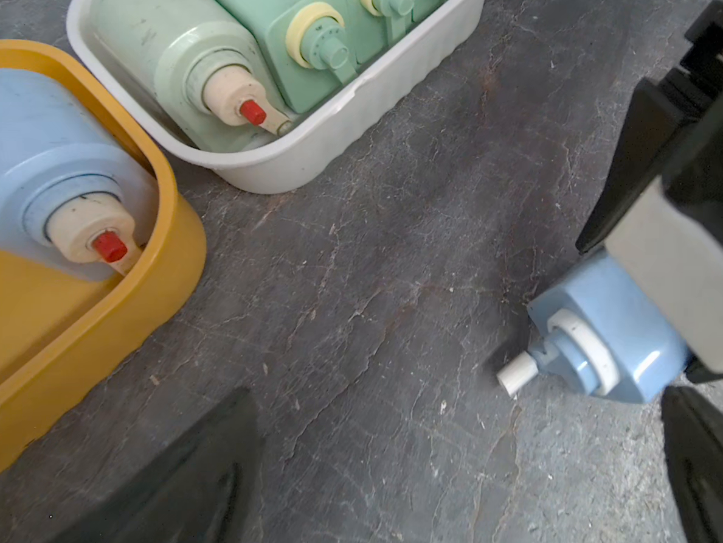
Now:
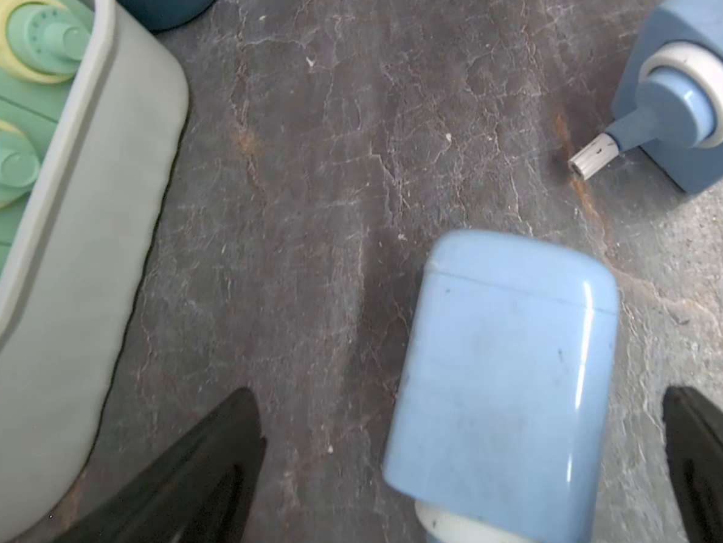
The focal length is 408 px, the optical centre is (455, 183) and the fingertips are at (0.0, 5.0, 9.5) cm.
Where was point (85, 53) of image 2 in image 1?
out of view
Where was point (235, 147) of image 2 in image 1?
[479, 79]
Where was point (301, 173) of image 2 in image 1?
[513, 123]
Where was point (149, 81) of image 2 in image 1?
[473, 12]
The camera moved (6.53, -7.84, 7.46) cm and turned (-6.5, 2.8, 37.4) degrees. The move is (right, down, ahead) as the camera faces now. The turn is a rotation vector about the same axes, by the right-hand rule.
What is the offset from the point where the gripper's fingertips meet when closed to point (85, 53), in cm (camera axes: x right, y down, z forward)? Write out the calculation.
Match in image 1: out of view, so can't triangulate
Depth by eye ≈ 16.2 cm
Right of the camera ≈ -14.7 cm
Down from the camera ≈ -4.8 cm
From the fingertips = (right, down, depth) - fingertips = (-14.7, -4.8, 16.2) - (0.0, 5.0, 9.5) = (-14.7, -9.8, 6.7) cm
Between the fingers? no
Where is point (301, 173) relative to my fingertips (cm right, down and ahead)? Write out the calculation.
Match in image 1: (513, 123)
Lens distortion: small
Corrected for the turn = (513, 123) rotated by (6.5, -2.8, -37.4) degrees = (431, 61)
Disparity in x = 431 - 301 = 130 px
Pixels from centre = 431 - 455 = -24 px
Depth = (focal length * move right - pixels from centre * move ahead) / disparity = (408 * 6.53 - (-24) * 7.46) / 130 = (2664.24 - (-179.04)) / 130 = 2843.28 / 130 = 21.9 cm
Right of the camera = (x - centre x) * depth / focal length = (301 - 455) * 21.9 / 408 = -8.3 cm
Down from the camera = (y - centre y) * depth / focal length = (173 - 183) * 21.9 / 408 = -0.5 cm
From the fingertips = (right, down, depth) - fingertips = (-8.3, -0.5, 21.9) - (0.0, 5.0, 9.5) = (-8.3, -5.5, 12.4) cm
Between the fingers? no
